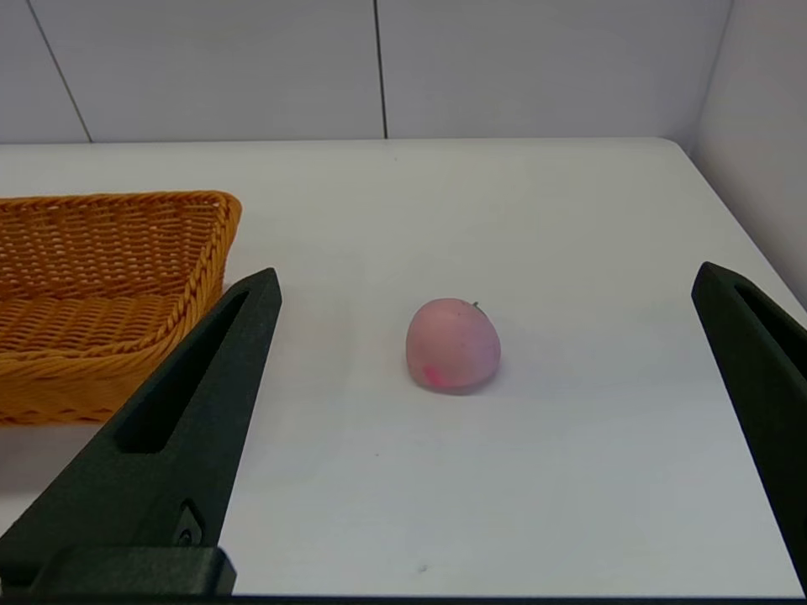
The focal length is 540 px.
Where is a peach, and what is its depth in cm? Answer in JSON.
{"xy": [453, 344], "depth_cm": 33.7}
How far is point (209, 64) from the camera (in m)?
0.636
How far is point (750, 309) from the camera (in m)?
0.103
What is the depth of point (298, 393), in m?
0.361
